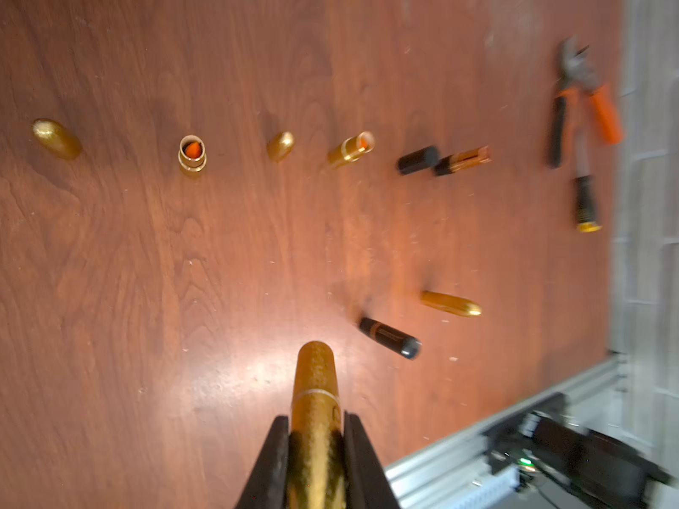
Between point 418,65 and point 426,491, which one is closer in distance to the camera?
point 418,65

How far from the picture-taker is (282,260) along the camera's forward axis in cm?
28.5

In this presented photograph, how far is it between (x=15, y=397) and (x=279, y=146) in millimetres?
277

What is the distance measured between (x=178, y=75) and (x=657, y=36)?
2.643 ft

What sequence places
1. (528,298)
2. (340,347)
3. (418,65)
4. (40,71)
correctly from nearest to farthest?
(40,71), (340,347), (418,65), (528,298)

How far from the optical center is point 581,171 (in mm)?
519

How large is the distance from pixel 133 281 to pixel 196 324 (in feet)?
0.202

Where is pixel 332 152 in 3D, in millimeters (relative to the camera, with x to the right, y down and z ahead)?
(-9, -98, 296)

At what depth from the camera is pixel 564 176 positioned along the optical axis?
1.636 feet

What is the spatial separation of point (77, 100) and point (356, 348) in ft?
1.078

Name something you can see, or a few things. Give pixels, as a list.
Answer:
- cap [314,365]

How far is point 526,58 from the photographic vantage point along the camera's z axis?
0.434 metres

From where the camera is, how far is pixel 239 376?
27.1 centimetres

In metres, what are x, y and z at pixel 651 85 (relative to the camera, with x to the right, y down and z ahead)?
(0.564, -0.288, 0.575)

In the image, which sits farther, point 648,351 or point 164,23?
point 648,351

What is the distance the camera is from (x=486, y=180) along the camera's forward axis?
0.415 metres

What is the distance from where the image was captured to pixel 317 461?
0.071m

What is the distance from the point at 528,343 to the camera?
1.599 feet
